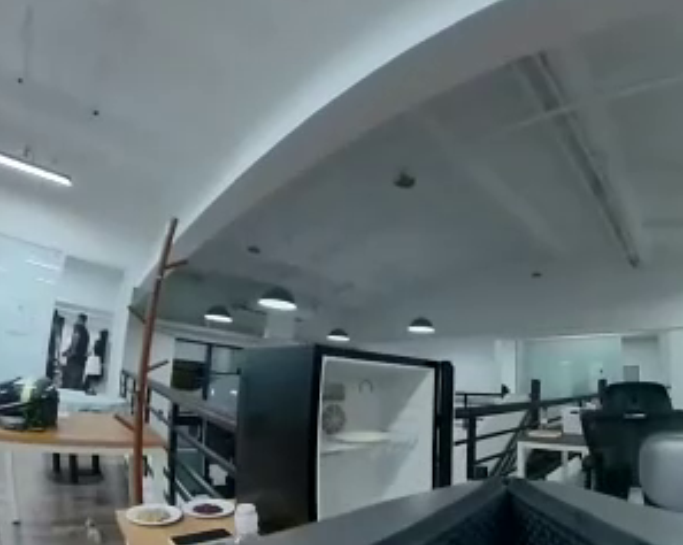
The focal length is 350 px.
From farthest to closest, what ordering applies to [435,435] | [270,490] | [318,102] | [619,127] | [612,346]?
[612,346] > [619,127] > [318,102] > [435,435] > [270,490]

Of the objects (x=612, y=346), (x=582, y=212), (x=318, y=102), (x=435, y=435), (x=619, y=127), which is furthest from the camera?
(x=612, y=346)

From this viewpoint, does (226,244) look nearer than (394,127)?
No

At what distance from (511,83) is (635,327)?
4.24m

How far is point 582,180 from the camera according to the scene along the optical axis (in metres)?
2.91

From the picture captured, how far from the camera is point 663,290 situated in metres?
3.75

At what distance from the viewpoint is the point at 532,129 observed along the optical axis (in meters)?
2.59

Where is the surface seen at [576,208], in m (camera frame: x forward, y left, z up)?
(3.403, -2.641, 0.849)

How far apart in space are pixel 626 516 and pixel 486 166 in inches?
142.80

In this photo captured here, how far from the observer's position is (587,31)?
69.9 centimetres

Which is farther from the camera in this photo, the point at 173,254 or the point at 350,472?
the point at 173,254

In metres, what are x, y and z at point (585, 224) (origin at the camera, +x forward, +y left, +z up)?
(3.625, -2.972, 0.709)

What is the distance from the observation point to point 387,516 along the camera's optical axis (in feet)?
0.26

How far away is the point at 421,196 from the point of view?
12.758ft

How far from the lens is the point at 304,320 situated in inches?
259.65

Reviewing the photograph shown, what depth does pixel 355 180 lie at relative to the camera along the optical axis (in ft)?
12.61

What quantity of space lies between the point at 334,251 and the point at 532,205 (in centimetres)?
291.7

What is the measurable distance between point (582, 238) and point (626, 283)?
1356 millimetres

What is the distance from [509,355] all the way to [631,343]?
2.07 metres

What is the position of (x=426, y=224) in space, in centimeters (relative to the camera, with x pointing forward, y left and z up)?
(442.5, -105.5, 63.8)

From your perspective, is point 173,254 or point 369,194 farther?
point 369,194

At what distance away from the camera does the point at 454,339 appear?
5.50 meters

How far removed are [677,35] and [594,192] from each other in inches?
77.01
